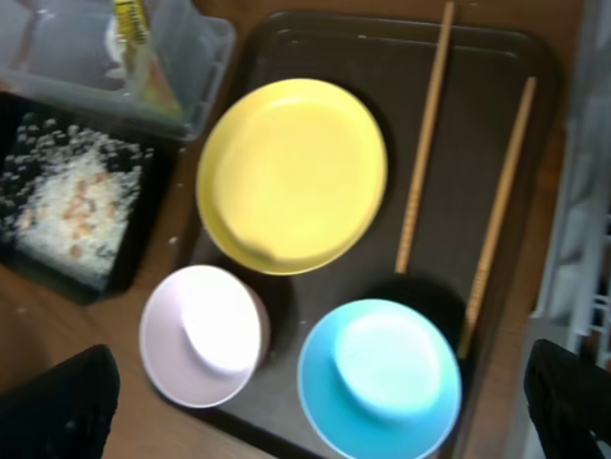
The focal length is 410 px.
What's the depth to the spot at pixel <549, 232>?

32.0 cm

Along the viewing direction, how far away is the spot at pixel <164, 100>?

40.2 cm

Tell me which of the spot at pixel <150, 162> and the spot at pixel <547, 100> is more distant from the lens.

the spot at pixel <150, 162>

Work out how much farther the spot at pixel <355, 250> lies from the camera than the spot at pixel <569, 149> does.

7.6 cm

